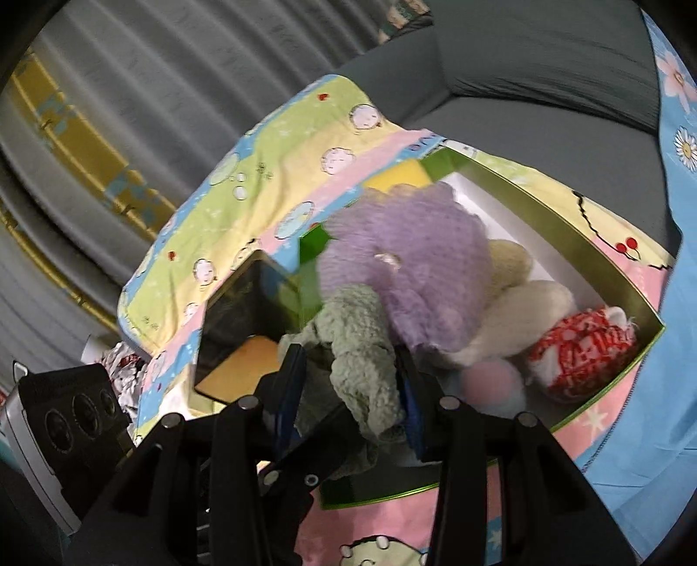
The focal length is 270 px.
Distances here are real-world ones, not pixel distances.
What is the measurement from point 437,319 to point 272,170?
22.96 inches

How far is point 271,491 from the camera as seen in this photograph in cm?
6.4

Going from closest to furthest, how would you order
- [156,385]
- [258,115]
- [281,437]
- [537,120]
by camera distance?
[281,437] → [537,120] → [156,385] → [258,115]

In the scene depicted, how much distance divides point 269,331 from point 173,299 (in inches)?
23.70

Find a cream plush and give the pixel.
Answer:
[522,314]

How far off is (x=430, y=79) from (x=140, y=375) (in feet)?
4.278

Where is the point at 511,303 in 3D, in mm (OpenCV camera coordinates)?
(76, 9, 110)

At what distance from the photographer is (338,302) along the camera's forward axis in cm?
11.2

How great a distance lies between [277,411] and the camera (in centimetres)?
7.2

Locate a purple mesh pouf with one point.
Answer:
(405, 270)

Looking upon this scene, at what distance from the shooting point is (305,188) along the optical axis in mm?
579

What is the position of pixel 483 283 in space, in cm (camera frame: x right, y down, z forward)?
(5.8, -0.1, 10.6)

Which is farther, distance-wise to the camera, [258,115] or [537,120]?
[258,115]

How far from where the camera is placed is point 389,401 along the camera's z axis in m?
0.084

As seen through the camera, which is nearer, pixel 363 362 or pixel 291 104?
pixel 363 362

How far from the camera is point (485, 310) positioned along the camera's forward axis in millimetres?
111

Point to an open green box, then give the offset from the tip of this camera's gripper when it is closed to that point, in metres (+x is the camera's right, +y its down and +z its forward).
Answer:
(566, 244), offset (0.142, -0.063, 0.004)

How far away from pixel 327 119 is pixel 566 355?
626mm

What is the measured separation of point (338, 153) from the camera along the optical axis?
565mm

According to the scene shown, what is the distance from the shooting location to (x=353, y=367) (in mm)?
92
